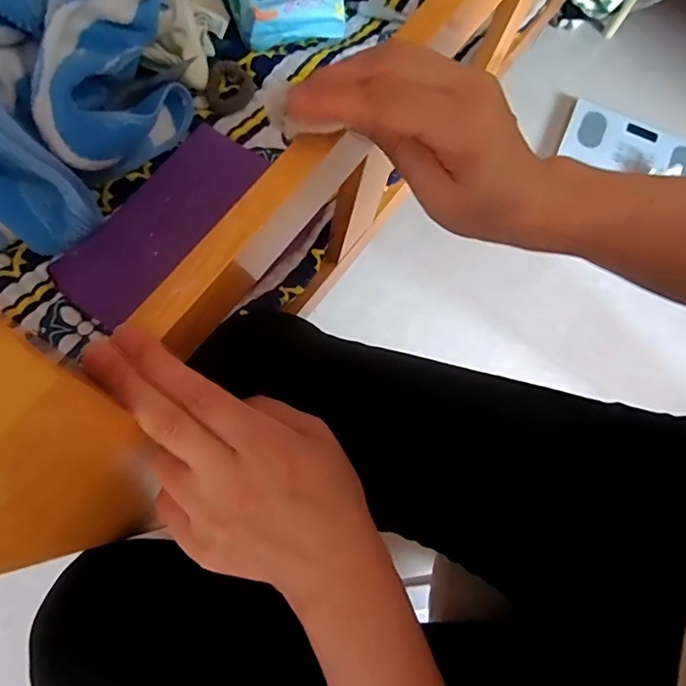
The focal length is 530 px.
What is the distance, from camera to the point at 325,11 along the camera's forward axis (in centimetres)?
50.6

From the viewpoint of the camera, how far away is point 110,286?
1.337ft

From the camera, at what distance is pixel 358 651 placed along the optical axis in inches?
9.76

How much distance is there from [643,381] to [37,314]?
2.822ft

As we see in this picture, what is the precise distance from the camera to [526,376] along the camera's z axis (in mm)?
916

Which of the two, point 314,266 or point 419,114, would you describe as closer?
point 419,114

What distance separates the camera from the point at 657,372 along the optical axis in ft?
2.849

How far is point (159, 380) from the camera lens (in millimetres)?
214

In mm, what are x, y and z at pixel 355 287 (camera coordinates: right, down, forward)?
(15, -92, 864)

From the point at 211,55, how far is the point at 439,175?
374mm

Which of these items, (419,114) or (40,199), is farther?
(40,199)

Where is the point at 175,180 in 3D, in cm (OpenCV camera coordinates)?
(-15.7, -15.1, 47.0)

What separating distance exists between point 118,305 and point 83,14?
21.8cm

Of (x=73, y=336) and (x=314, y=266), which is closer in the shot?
(x=73, y=336)

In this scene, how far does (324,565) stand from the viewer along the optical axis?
0.808 feet

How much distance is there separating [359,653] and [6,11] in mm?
485

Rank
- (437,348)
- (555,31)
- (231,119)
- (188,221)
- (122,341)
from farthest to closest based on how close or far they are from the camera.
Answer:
(555,31) → (437,348) → (231,119) → (188,221) → (122,341)

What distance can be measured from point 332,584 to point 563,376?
0.757m

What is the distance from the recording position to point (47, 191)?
1.302 feet

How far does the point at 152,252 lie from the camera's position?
1.412ft

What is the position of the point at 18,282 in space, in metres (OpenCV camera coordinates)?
(-0.268, -0.049, 0.406)

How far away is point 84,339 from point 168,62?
281 millimetres

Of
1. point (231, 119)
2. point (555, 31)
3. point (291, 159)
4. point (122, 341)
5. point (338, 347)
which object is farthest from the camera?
point (555, 31)
